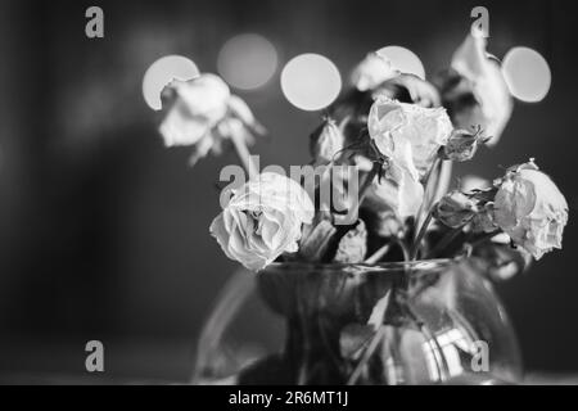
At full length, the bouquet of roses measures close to 17.9 cm.
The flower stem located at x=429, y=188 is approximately 0.5 cm in width.
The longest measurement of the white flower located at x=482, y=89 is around 5.4 cm.
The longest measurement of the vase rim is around 9.0 cm.
